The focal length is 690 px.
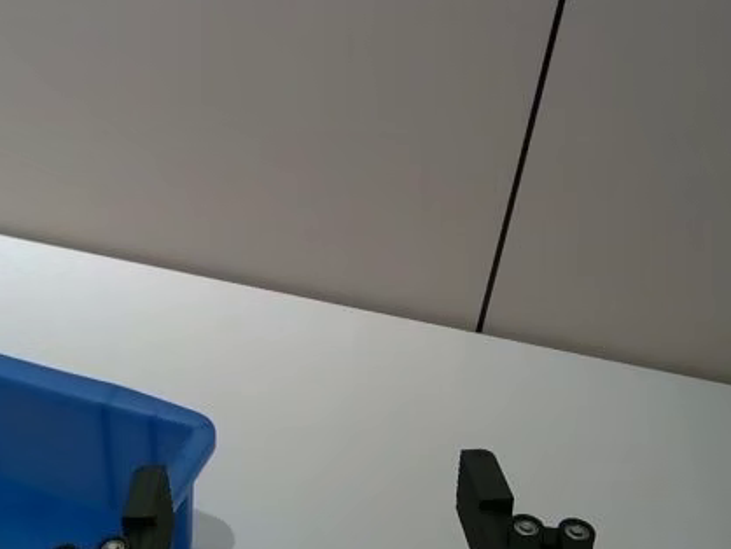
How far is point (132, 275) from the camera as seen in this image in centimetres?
52.2

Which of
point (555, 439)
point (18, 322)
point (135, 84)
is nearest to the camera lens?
point (555, 439)

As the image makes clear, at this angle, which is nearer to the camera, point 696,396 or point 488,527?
point 488,527

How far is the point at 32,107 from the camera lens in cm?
51.1

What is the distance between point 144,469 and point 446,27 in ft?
1.173

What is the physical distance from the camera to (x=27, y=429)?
30.6cm

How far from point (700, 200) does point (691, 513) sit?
19.4cm

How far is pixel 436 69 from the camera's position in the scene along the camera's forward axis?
449 millimetres

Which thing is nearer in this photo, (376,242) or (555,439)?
(555,439)

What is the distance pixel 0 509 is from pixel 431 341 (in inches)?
11.63

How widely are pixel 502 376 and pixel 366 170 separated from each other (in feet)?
0.553

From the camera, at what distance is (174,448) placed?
290mm

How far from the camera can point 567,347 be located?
1.699ft

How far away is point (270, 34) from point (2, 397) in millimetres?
286

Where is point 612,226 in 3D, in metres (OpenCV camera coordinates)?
(0.162, -0.031, 0.474)

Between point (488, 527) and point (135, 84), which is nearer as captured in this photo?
point (488, 527)

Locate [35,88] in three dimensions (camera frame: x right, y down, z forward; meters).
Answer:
(-0.249, -0.141, 0.503)

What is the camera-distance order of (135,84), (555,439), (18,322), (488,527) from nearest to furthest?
(488,527) < (555,439) < (18,322) < (135,84)

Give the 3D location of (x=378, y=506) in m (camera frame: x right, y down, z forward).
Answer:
(0.007, 0.120, 0.353)

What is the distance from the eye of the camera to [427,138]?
0.470m

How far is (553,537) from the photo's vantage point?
0.151 m

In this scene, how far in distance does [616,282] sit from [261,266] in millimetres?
257

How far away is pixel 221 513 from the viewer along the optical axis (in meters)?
0.334
